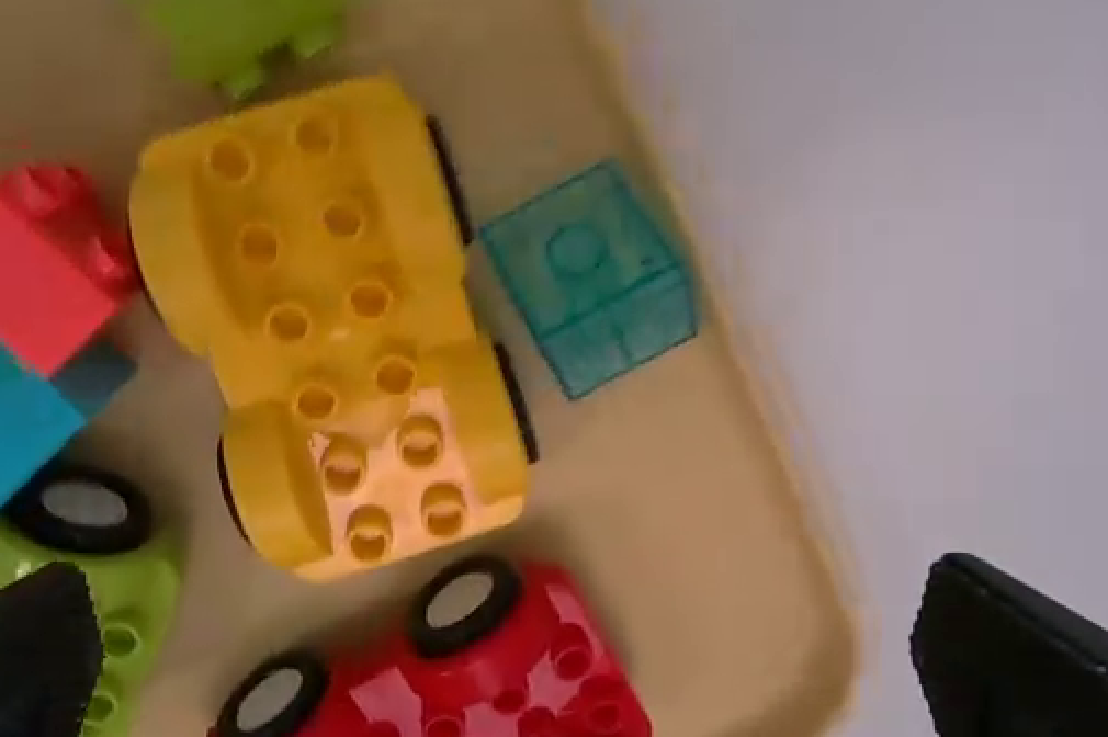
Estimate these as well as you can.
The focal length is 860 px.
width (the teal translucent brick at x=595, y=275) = 1.4 inches.
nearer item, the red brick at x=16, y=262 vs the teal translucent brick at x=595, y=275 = The red brick.
